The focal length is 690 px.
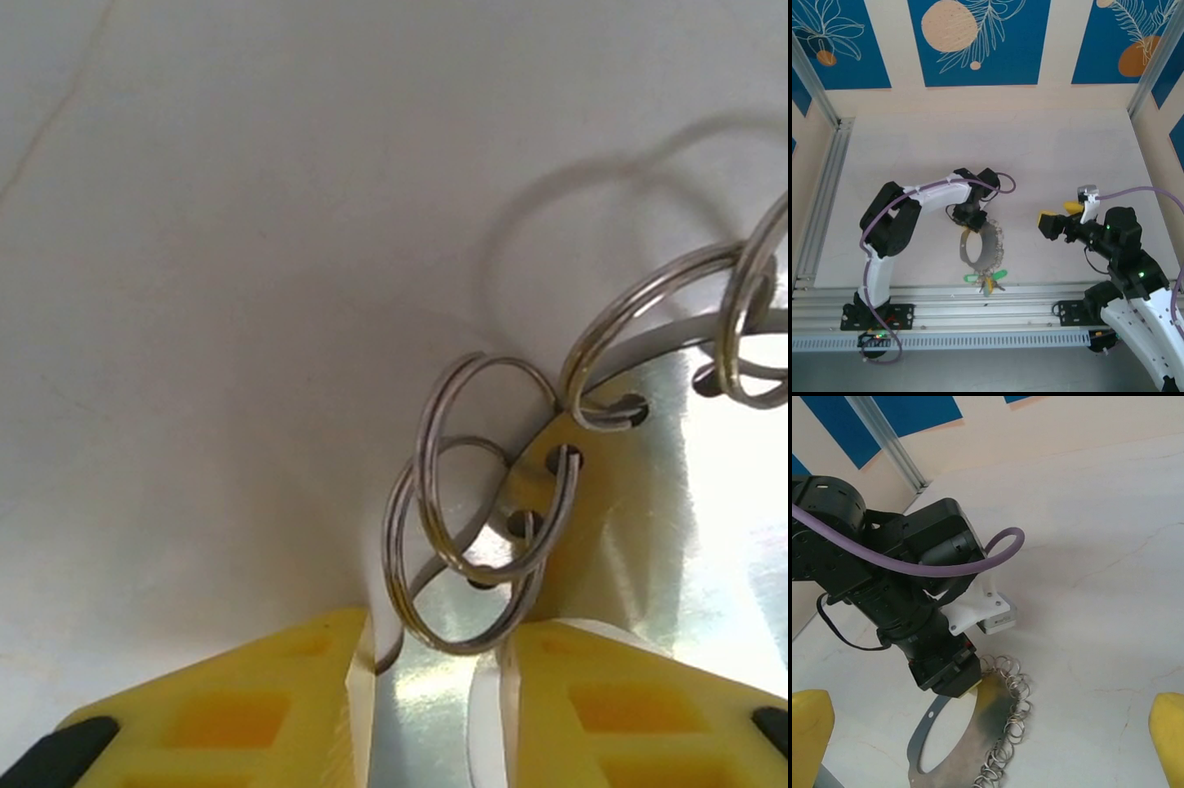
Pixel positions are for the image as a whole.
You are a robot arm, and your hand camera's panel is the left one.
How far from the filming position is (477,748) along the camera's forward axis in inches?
4.00

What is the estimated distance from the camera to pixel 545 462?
7.5 cm

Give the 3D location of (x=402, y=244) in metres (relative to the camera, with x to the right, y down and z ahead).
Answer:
(0.001, -0.015, 0.067)

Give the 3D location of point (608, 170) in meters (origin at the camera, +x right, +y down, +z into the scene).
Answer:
(0.020, -0.021, 0.062)

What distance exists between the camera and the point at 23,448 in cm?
8.2

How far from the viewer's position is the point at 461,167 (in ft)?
0.21

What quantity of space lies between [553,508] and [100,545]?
5.6 cm

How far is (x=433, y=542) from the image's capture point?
0.08 meters

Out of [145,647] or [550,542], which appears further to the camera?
[145,647]

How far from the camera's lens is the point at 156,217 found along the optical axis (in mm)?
67

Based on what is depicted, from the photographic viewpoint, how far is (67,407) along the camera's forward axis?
0.08 m

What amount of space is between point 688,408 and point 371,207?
0.04 meters

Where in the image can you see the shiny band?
(771, 547)

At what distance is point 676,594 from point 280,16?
0.253 ft

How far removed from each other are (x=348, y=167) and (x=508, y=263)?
0.70 inches

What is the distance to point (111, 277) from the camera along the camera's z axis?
70 mm
